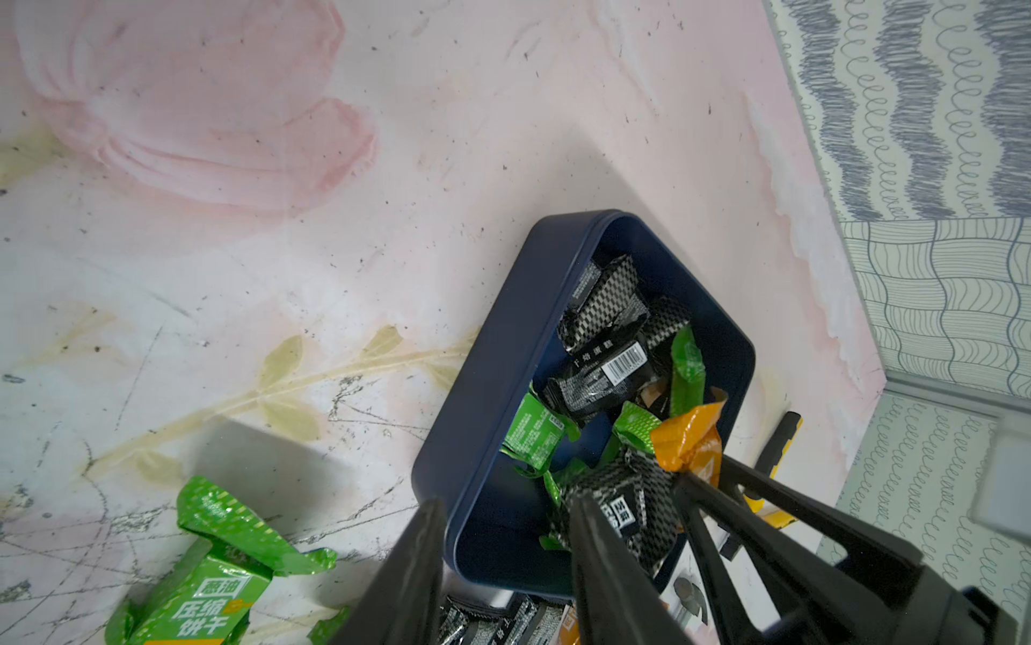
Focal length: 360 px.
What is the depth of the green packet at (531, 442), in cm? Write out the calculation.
True size ≈ 3.4 cm
Opposite edges: (518, 460), (554, 413)
Size in the image = √((554 − 518)² + (460 − 413)²) = 59 px
Distance from the camera = focal length × true size ÷ size in the image = 360 × 3.4 ÷ 59 = 20.7 cm
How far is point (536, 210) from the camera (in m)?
0.222
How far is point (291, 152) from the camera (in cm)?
15.7
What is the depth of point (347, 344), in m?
0.179
